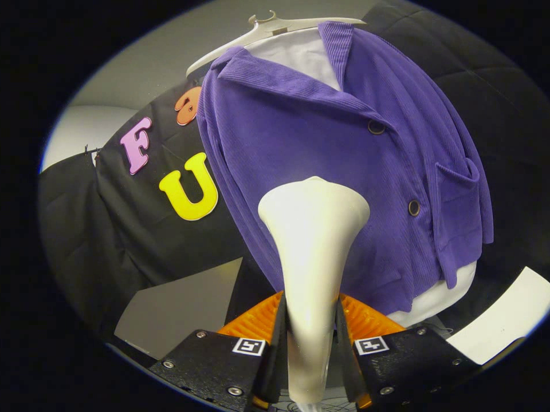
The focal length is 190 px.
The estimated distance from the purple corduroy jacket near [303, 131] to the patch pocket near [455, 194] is 0.232 m.
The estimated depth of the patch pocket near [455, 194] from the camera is 0.168 m.
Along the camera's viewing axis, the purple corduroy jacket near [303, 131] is 0.210 m out.
